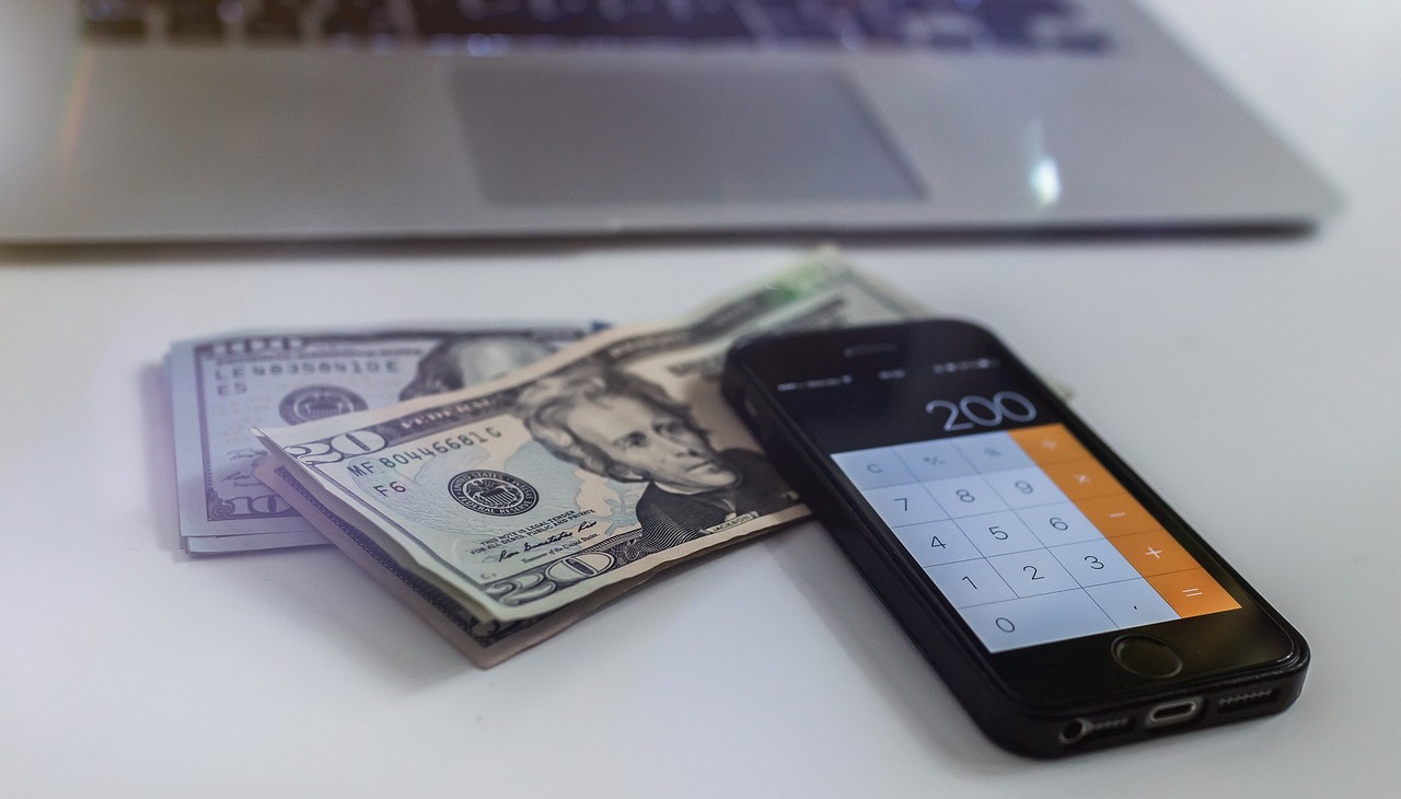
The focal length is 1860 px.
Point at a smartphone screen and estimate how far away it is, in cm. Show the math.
Pixel: (999, 499)
Edges: (780, 381), (1214, 613)
Apparent size = √((1214 - 780)² + (613 - 381)²) = 492 px
Real size ≈ 10.2 cm
Depth = focal length · real size / apparent size = 1860 · 10.2 / 492 = 38.6 cm
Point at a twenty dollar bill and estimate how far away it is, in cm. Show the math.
Pixel: (575, 459)
Edges: (334, 537), (916, 313)
Apparent size = √((916 - 334)² + (537 - 313)²) = 624 px
Real size ≈ 13.2 cm
Depth = focal length · real size / apparent size = 1860 · 13.2 / 624 = 39.3 cm
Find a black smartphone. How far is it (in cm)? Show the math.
Pixel: (1014, 539)
Edges: (753, 340), (1261, 715)
Apparent size = √((1261 - 753)² + (715 - 340)²) = 631 px
Real size ≈ 12.7 cm
Depth = focal length · real size / apparent size = 1860 · 12.7 / 631 = 37.4 cm
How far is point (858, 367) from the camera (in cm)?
42.0
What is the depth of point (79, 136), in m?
0.471
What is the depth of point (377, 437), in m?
0.392
